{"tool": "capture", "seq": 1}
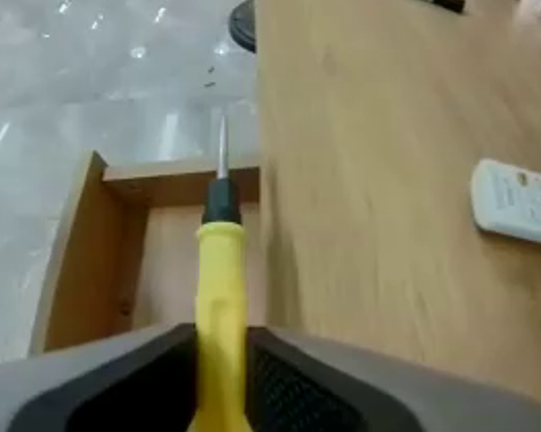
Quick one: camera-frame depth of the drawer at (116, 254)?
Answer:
The camera is 10.6in from the drawer at (116, 254).
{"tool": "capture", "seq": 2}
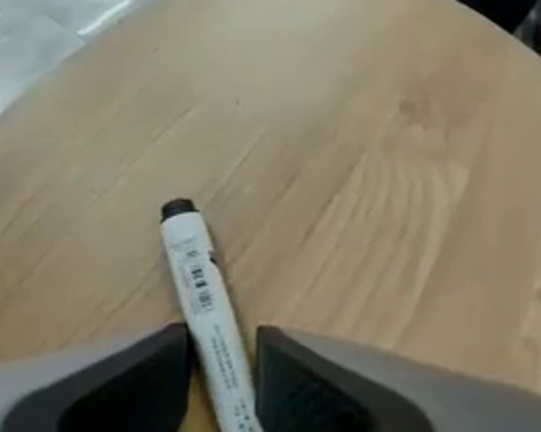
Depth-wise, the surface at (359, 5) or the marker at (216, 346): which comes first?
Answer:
The marker at (216, 346) is the nearer one.
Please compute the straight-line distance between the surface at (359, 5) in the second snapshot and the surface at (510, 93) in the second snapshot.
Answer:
Approximately 4.6in.
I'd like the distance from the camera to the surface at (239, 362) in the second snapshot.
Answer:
The camera is 4.2in from the surface at (239, 362) in the second snapshot.
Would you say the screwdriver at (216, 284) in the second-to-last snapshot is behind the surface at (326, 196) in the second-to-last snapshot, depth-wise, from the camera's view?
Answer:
Nope
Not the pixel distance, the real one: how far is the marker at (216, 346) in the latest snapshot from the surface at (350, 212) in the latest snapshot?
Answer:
Best guess: 2.9in.
